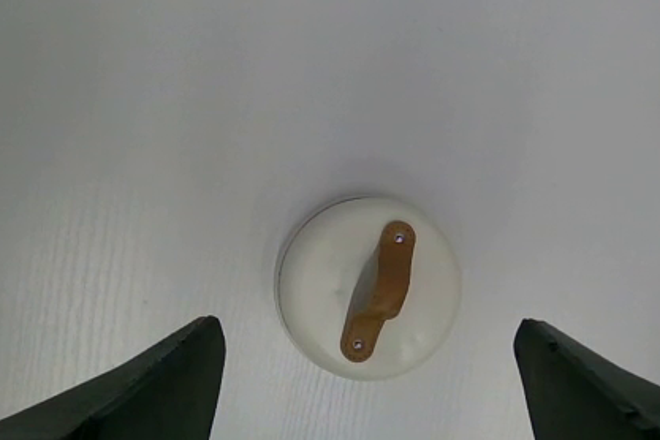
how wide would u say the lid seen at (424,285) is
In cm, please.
10.7 centimeters

